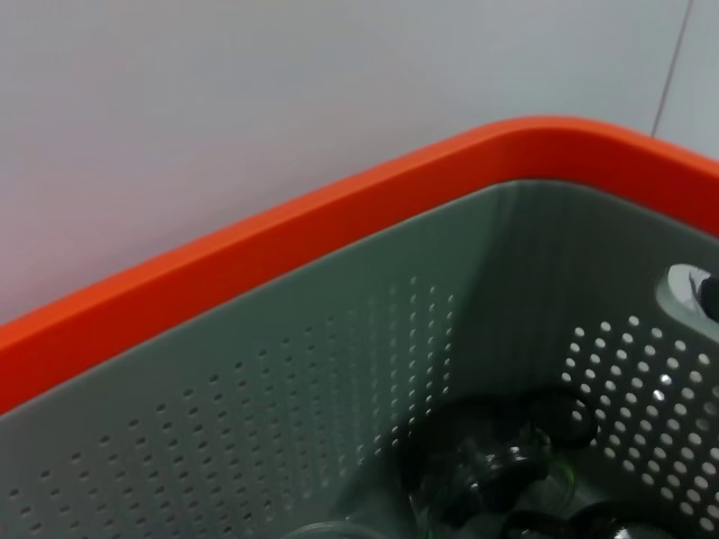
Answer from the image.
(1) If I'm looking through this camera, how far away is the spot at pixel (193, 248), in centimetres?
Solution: 21.5 cm
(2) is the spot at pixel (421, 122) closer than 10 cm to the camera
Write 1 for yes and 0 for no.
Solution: 0
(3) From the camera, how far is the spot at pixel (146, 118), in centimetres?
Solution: 21.8 cm
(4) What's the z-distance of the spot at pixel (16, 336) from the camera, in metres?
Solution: 0.188 m
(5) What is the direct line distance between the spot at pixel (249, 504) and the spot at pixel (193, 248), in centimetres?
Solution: 13.6 cm
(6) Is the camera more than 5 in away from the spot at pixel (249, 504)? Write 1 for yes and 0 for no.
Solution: 1
